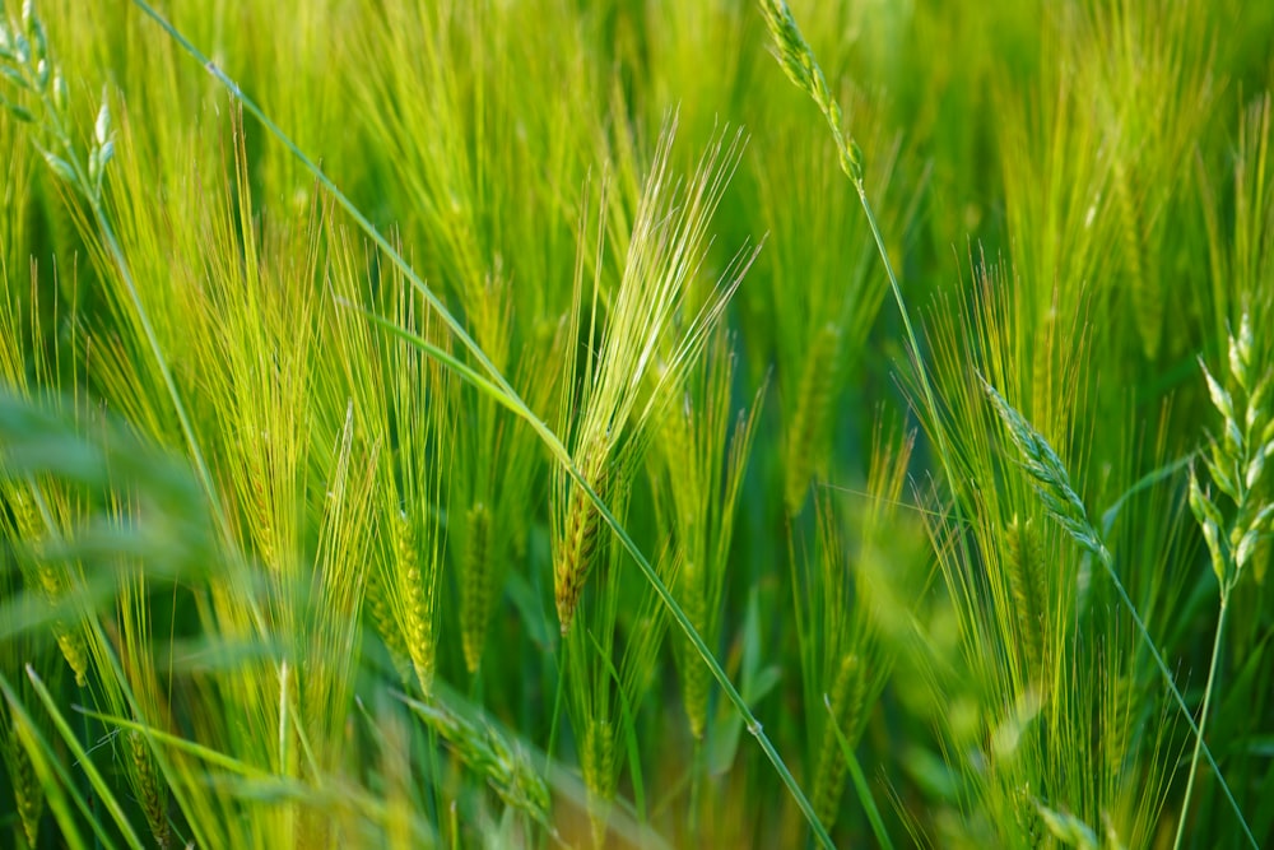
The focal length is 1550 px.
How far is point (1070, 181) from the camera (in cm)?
66.0
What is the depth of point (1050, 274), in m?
0.62
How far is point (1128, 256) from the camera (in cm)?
67.1
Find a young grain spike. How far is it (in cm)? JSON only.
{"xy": [579, 533], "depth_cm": 50.3}
